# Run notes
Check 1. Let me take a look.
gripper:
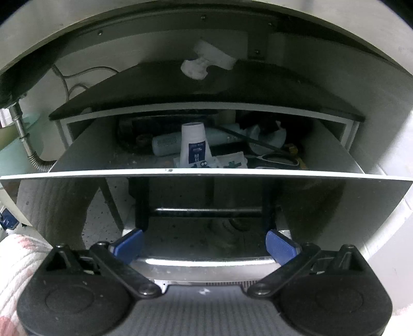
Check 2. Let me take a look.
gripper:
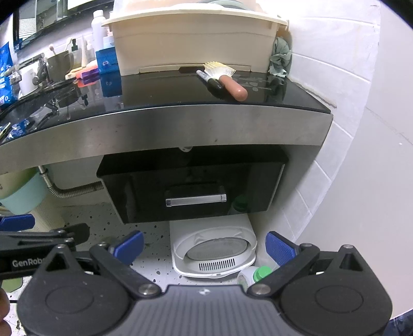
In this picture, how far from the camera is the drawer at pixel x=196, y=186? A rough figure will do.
46 centimetres
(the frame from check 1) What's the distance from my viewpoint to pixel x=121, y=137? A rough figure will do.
38 centimetres
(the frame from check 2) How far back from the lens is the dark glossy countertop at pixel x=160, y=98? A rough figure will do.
26 centimetres
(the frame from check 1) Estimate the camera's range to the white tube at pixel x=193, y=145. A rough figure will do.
27 centimetres
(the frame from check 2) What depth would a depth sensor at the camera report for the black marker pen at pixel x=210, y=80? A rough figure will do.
29 centimetres
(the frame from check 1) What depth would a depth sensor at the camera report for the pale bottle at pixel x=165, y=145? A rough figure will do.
34 centimetres
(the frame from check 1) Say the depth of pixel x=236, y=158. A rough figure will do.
33 centimetres
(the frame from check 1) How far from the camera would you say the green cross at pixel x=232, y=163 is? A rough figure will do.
32 centimetres
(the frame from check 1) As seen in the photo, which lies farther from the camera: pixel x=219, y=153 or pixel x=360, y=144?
pixel x=219, y=153
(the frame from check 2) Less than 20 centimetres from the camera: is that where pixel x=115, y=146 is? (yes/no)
no
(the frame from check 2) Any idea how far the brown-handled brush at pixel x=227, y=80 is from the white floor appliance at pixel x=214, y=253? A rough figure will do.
59 centimetres
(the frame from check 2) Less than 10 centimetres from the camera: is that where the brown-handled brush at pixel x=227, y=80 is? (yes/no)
no
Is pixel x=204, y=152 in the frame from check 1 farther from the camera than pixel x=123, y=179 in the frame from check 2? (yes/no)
no
